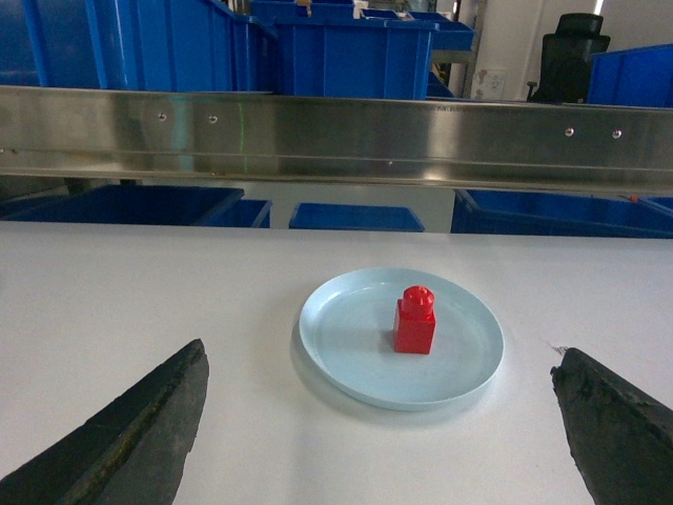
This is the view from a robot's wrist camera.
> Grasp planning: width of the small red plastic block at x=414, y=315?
3.3 centimetres
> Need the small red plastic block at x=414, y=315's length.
5.9 centimetres
